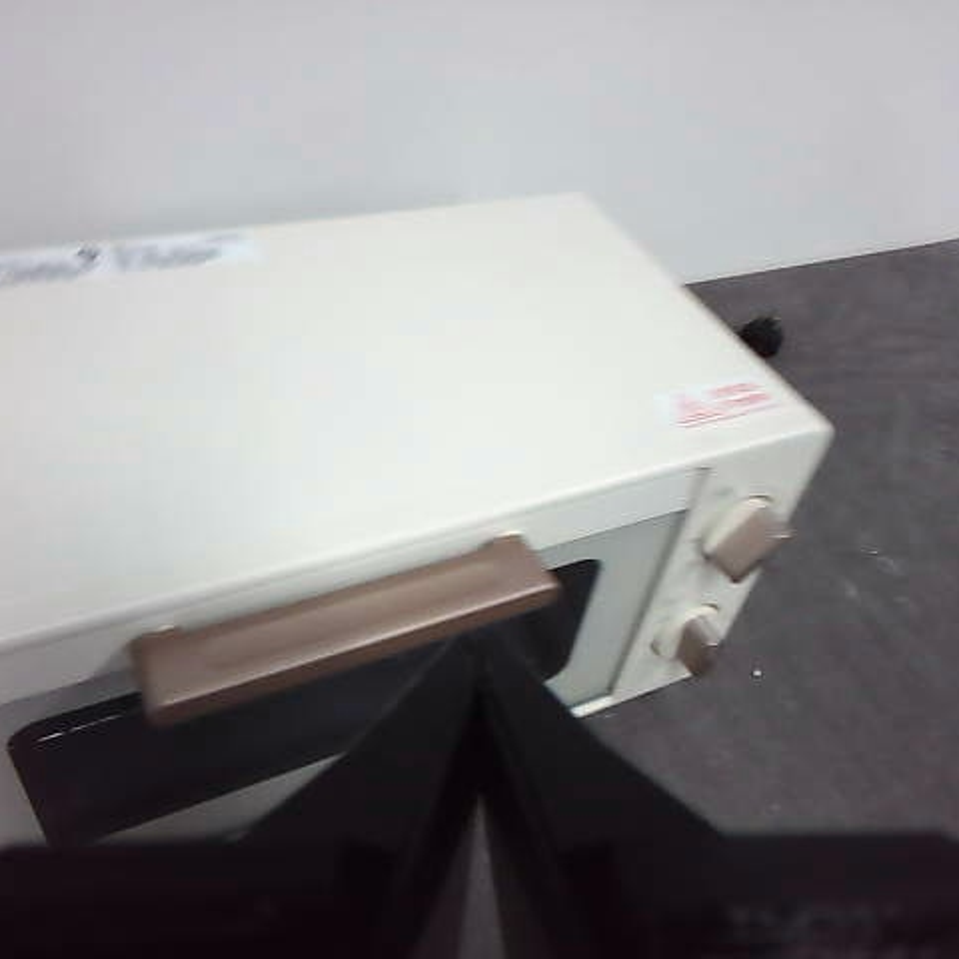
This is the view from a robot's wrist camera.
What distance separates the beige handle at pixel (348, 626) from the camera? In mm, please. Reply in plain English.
The beige handle at pixel (348, 626) appears at a camera distance of 284 mm.

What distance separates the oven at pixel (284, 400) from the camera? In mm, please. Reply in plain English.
The oven at pixel (284, 400) appears at a camera distance of 335 mm.

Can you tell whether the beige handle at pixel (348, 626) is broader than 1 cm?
Yes.

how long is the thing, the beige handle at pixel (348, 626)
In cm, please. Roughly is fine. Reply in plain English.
Along its longest axis, the beige handle at pixel (348, 626) measures 13 cm.

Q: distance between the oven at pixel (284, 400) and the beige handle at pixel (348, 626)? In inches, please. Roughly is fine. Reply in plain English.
Taking depth into account, the oven at pixel (284, 400) and the beige handle at pixel (348, 626) are 4 in apart.

